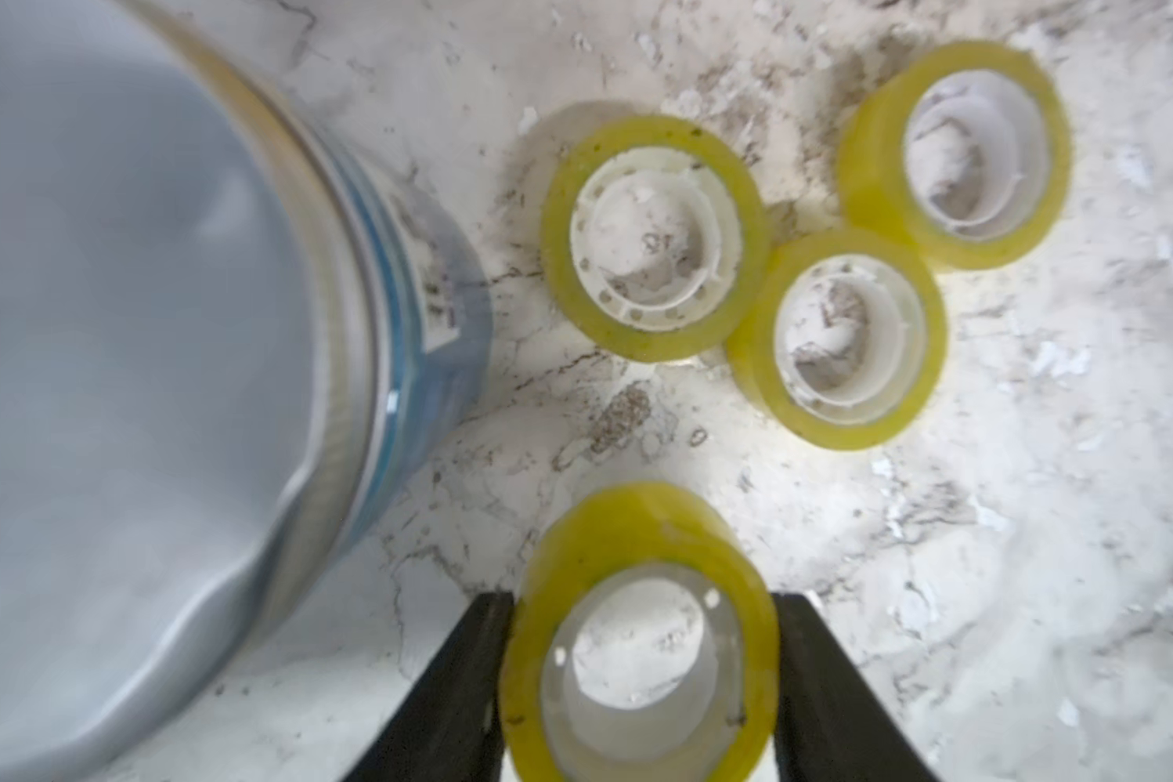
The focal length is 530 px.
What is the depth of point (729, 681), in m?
0.081
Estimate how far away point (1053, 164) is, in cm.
11.9
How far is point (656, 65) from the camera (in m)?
0.125
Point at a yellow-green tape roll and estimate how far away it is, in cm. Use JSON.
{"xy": [953, 163], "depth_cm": 13.5}
